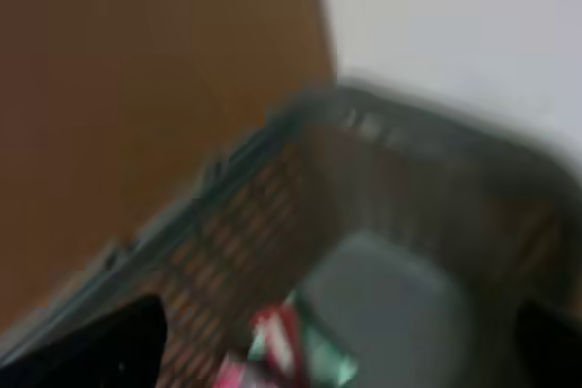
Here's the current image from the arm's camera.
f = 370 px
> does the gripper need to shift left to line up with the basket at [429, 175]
No.
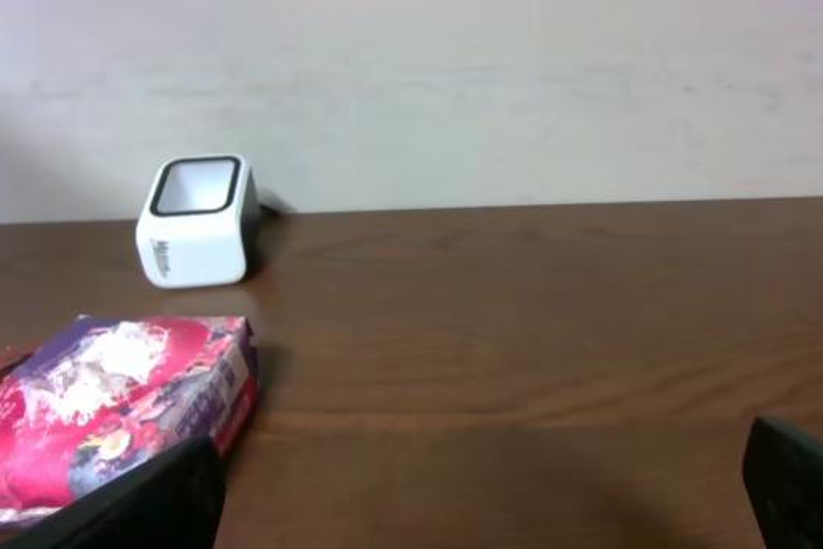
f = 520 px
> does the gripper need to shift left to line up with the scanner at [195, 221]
Yes.
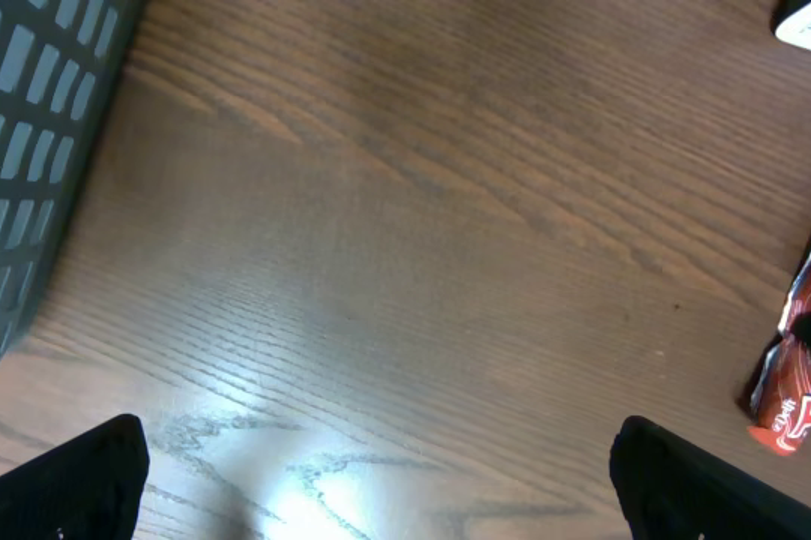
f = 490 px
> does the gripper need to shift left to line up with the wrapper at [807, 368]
No.
